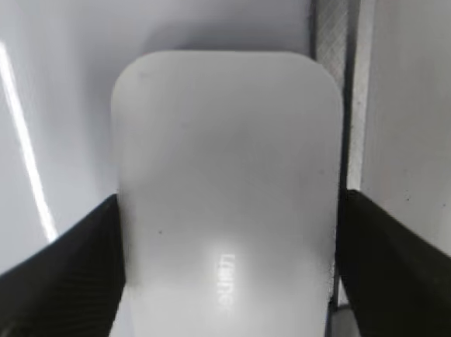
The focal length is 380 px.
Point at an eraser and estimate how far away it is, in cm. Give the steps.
Position in the image: (227, 159)
Edges: (119, 193), (337, 193)
Size in pixels = 337 - 119 = 218 px
Real size ≈ 6.0 cm
Depth = focal length × real size / size in pixels = 380 × 6.0 / 218 = 10.5 cm
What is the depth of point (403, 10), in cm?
12.8
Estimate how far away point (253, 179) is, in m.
0.102
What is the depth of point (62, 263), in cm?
8.0
